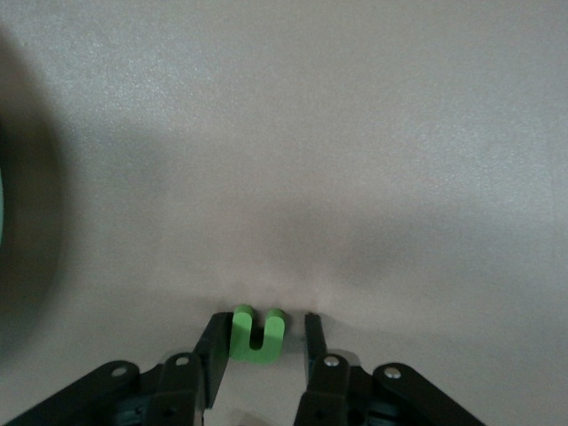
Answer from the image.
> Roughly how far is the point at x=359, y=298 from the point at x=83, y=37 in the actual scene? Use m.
0.159
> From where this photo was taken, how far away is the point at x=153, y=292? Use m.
0.154
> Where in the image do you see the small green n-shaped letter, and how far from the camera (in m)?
x=271, y=344, 0.151 meters
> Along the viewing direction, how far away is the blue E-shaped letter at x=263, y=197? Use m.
No blue E-shaped letter in this image.
